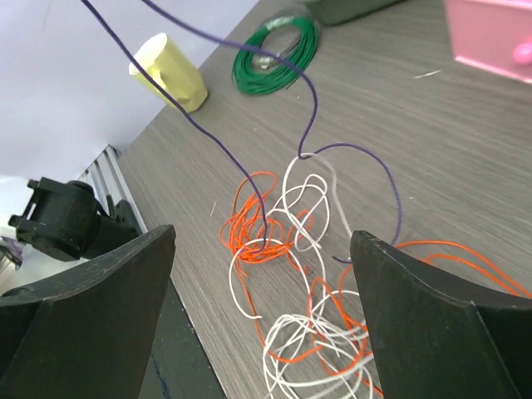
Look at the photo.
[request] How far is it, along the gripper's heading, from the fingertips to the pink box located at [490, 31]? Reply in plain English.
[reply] Counting only the direction the gripper points, the pink box is ahead of the jaw tips by 20.1 centimetres.
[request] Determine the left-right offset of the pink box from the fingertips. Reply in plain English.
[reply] The lateral move that lines the hand up with the pink box is 19.0 centimetres to the right.
